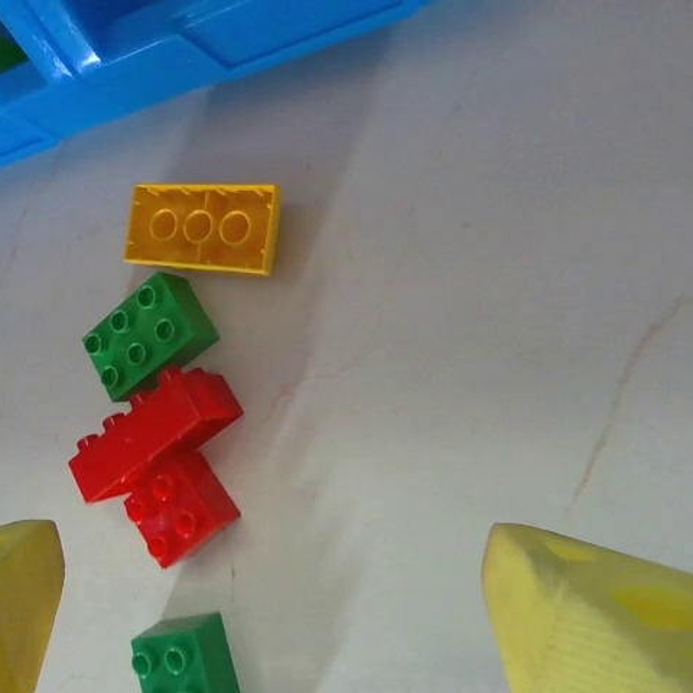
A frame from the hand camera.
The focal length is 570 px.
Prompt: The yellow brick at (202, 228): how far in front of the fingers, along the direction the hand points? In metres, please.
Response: About 0.144 metres

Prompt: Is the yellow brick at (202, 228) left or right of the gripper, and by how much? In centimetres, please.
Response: Left 2.7 centimetres

